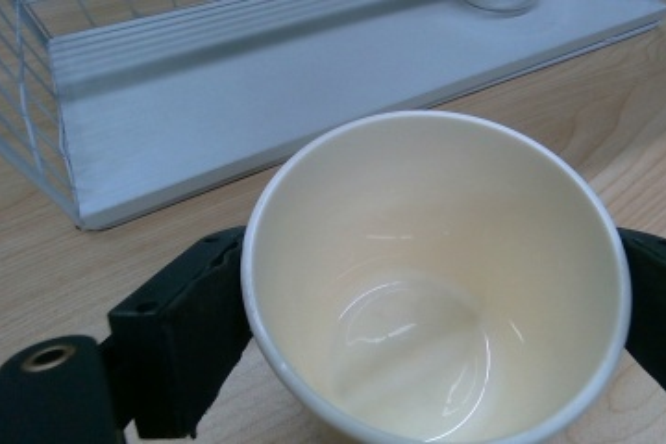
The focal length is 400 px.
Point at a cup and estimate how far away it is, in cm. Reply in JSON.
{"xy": [435, 276], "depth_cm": 13.1}
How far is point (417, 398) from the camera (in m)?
0.11
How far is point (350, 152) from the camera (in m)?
0.10
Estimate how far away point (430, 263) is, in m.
0.13
